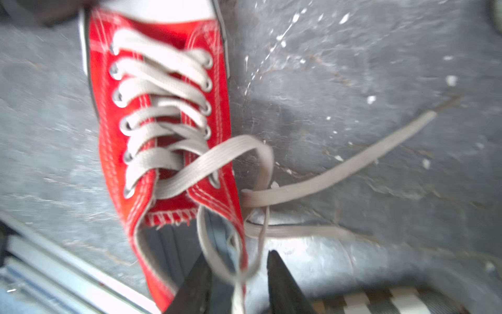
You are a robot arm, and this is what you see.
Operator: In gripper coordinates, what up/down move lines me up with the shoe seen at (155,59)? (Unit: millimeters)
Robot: 89 up
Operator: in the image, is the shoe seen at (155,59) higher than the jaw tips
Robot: yes
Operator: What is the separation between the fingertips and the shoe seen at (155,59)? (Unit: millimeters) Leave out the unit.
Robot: 116
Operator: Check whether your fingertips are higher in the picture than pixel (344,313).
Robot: yes
